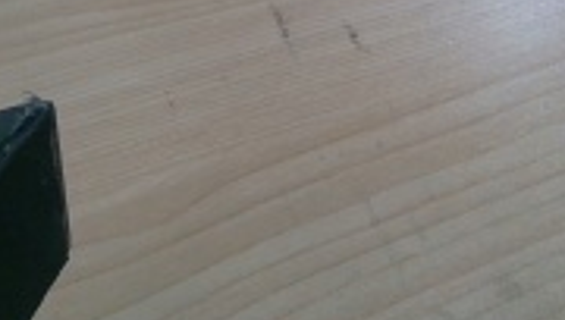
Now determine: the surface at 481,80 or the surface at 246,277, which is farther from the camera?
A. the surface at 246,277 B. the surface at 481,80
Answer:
B
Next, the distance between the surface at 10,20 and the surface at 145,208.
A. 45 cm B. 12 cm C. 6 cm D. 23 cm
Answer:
B
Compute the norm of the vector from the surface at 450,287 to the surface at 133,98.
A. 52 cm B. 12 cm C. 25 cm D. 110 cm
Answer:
B
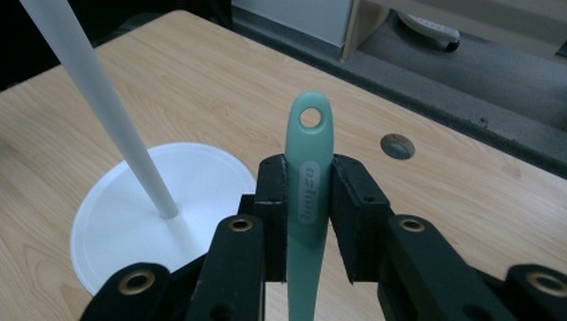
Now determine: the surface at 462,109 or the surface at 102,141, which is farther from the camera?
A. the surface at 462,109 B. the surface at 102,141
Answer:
A
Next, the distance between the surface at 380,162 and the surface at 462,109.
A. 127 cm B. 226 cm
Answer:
A
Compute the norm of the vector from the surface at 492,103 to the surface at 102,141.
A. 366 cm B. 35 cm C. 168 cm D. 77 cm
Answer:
C
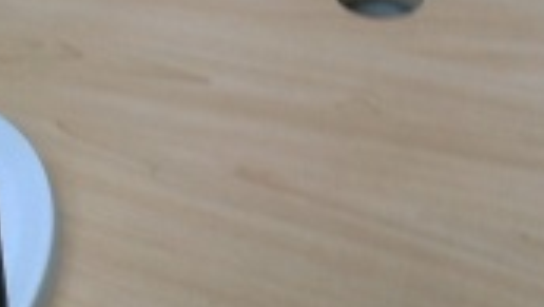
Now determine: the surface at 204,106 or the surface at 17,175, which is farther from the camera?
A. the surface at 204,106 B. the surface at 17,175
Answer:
A
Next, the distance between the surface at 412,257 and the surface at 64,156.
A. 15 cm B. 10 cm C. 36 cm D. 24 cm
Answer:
A
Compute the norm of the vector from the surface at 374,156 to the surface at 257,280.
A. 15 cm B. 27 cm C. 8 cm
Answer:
C
